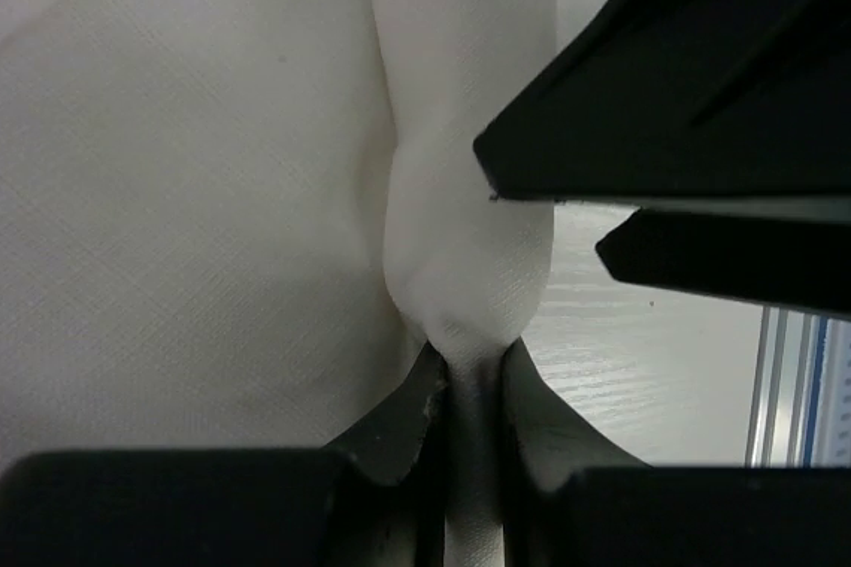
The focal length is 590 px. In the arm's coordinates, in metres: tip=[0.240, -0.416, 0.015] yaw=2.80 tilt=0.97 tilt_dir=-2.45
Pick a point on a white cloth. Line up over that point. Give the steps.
White cloth: at (242, 100)
Where the gripper would land: (449, 340)
Error right in the image: about -0.053 m
Error up in the image: about 0.057 m
Image right, in the arm's axes = (cos(yaw), sin(yaw)) = (cos(2.80), sin(2.80)) = (-0.942, 0.335)
Image up, in the arm's axes = (-sin(yaw), cos(yaw)) = (-0.335, -0.942)
Move = error right * image right + error up * image up = -0.053 * (-0.942, 0.335) + 0.057 * (-0.335, -0.942) = (0.031, -0.071) m
Goal = tip + move = (0.240, -0.416) + (0.031, -0.071) = (0.271, -0.487) m
Distance to move = sqrt(0.031^2 + (-0.071)^2) = 0.077 m
Lined up to begin with (within 0.02 m)? 0.077 >= 0.02, so no
